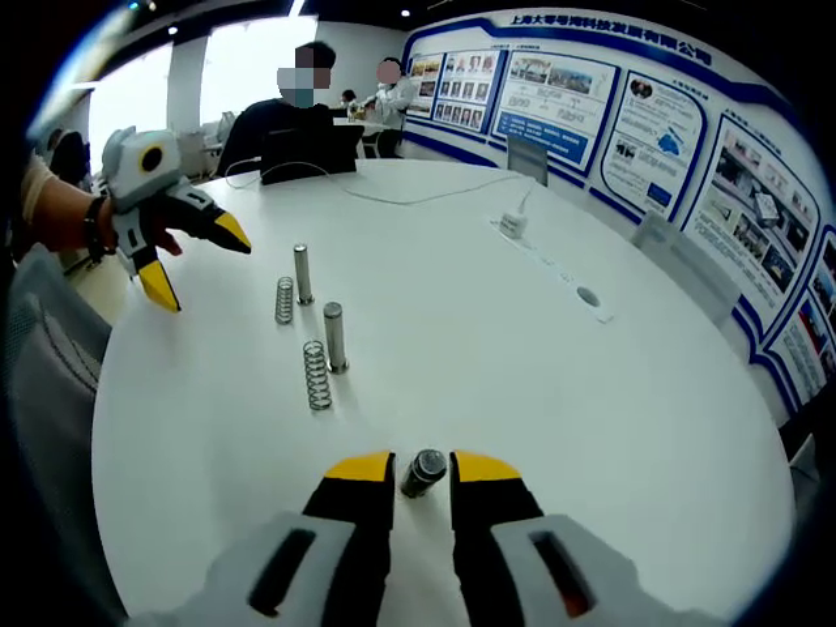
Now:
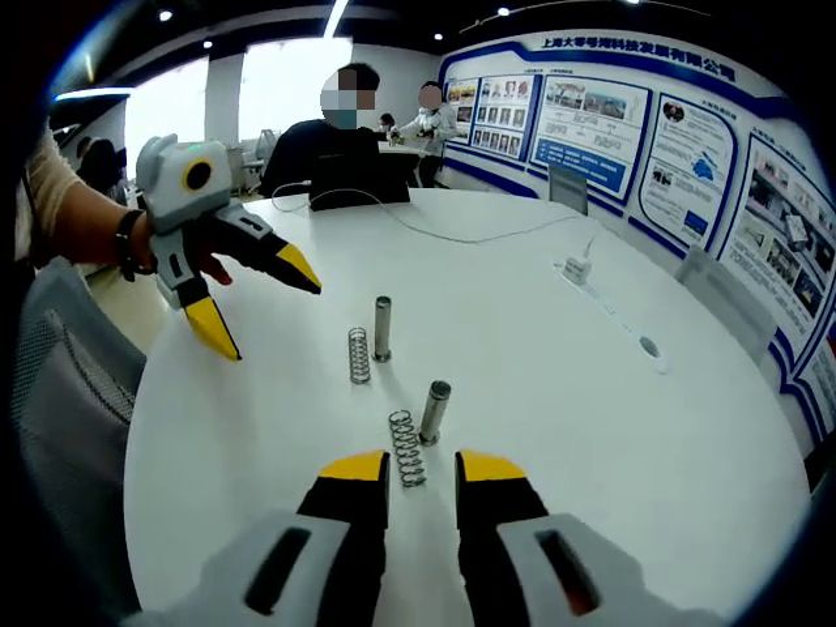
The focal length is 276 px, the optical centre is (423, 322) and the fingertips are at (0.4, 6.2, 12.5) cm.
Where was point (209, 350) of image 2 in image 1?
[158, 307]
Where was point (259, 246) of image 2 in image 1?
[201, 216]
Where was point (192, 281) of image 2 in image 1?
[145, 249]
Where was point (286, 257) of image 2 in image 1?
[223, 224]
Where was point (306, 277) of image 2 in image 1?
[238, 239]
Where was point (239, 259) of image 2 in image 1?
[187, 231]
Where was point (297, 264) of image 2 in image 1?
[231, 229]
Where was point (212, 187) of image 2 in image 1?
[163, 168]
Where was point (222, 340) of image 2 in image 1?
[165, 295]
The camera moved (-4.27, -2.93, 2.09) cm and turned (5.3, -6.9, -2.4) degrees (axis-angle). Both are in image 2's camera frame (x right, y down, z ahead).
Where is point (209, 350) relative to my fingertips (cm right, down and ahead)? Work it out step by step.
Same point in image 1: (158, 307)
Lens distortion: too large to triangulate
Depth ≈ 20.1 cm
Right of the camera ≈ -20.1 cm
Down from the camera ≈ 2.6 cm
From the fingertips = (right, down, depth) − fingertips = (-20.1, 2.6, 20.1) − (0.4, 6.2, 12.5) = (-20.5, -3.6, 7.6) cm
Would closing now pinch that exact spot? no
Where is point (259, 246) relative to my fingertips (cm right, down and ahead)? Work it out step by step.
Same point in image 1: (201, 216)
Lens distortion: too large to triangulate
Depth ≈ 18.5 cm
Right of the camera ≈ -13.0 cm
Down from the camera ≈ -6.1 cm
From the fingertips = (right, down, depth) − fingertips = (-13.0, -6.1, 18.5) − (0.4, 6.2, 12.5) = (-13.4, -12.3, 6.0) cm
Would closing now pinch that exact spot? no
